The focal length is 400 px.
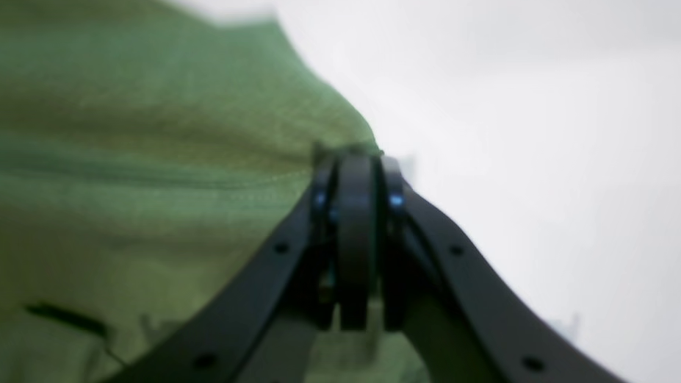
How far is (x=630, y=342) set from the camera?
0.542 ft

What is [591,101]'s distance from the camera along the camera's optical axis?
0.540ft

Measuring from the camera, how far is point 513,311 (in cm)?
6.4

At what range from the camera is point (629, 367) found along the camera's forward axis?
166mm

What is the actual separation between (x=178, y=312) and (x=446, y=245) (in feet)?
0.369

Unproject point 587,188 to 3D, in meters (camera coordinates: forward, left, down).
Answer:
(0.162, -0.103, -0.001)

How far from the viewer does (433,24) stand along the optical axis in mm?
168

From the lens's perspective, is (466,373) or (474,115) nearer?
(466,373)

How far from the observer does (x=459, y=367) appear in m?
0.066

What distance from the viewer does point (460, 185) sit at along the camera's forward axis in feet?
0.533

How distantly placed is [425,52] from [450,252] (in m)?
0.112

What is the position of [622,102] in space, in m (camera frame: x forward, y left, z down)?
(0.165, -0.119, -0.038)

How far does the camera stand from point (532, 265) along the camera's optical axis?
163mm

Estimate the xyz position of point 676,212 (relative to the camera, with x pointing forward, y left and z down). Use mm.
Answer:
(161, -144, 9)

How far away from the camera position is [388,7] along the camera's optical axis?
16.8 cm

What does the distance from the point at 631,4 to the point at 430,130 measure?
106 mm

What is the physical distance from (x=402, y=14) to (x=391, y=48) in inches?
0.59

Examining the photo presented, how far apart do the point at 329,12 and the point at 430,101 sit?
5.4 cm

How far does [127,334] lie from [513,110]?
0.571 ft
